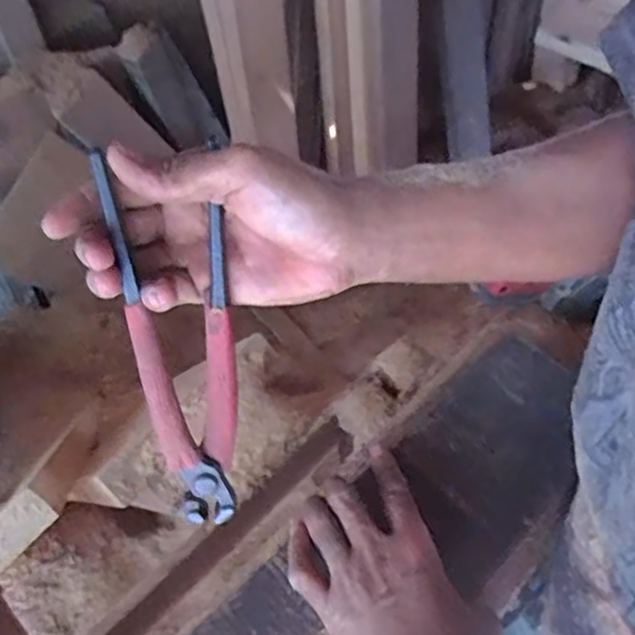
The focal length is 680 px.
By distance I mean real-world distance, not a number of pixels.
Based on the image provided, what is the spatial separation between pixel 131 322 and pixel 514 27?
164.6 centimetres

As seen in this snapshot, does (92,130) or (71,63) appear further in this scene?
(92,130)

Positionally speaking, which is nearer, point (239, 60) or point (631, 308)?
point (631, 308)

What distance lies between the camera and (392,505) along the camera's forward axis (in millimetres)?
440

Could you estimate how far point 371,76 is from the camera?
117.6 cm

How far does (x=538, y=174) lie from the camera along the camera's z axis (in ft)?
1.27

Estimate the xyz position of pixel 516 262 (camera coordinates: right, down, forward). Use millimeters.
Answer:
(120, -33, 408)

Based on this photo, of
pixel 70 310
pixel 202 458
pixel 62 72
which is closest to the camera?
pixel 202 458

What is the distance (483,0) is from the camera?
1.47m

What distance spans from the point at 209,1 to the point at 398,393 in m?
0.69

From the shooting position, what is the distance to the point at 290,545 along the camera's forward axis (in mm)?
435

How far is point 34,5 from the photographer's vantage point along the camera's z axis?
1125 millimetres

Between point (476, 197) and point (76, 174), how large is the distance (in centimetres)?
102.0

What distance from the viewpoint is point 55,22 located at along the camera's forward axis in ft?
3.92

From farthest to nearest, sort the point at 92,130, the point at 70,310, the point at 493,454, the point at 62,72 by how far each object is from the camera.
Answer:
the point at 70,310 > the point at 92,130 > the point at 62,72 > the point at 493,454

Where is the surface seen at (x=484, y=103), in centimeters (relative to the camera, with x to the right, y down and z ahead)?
(40.0, -51.4, 162.3)

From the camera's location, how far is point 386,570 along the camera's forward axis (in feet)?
1.30

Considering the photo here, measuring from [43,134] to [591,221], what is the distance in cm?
97.8

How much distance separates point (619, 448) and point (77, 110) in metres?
1.05

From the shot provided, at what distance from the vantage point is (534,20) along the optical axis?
173.2 centimetres

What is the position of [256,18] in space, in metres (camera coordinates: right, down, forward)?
(-0.100, -0.493, 1.113)

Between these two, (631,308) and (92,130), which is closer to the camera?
(631,308)

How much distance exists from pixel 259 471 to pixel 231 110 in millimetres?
796
